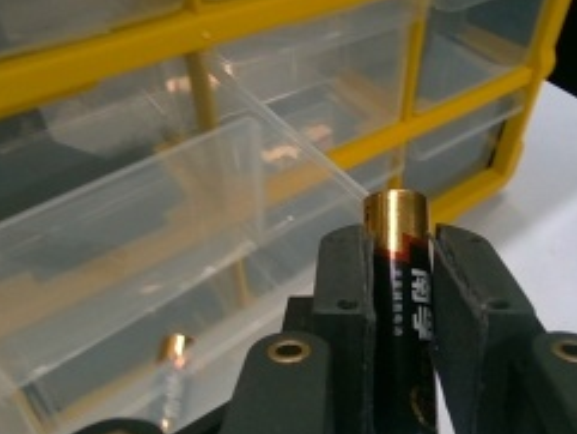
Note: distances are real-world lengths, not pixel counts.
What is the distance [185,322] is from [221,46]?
16.3cm

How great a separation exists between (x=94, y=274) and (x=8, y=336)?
0.104 feet

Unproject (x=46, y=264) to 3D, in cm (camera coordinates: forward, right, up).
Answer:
(16.9, -7.5, -1.5)

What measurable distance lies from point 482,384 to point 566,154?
0.469 metres

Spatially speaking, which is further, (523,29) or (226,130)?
(523,29)

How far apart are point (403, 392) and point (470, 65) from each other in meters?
0.278

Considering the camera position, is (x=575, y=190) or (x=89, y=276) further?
(x=575, y=190)

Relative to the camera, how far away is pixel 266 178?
8.10 inches

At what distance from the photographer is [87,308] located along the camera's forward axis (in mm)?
187

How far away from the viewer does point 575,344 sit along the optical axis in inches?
2.61

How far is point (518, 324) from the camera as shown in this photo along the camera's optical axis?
0.231 feet

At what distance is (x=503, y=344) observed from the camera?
7.1 cm

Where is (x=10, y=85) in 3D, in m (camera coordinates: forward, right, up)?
(0.170, -0.084, 0.040)

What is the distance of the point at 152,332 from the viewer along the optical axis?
29.3 centimetres

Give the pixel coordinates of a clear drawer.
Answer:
(80, 272)

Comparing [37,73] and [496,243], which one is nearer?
[37,73]

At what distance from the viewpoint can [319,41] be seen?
0.223 metres

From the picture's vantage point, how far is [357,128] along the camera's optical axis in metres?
0.288
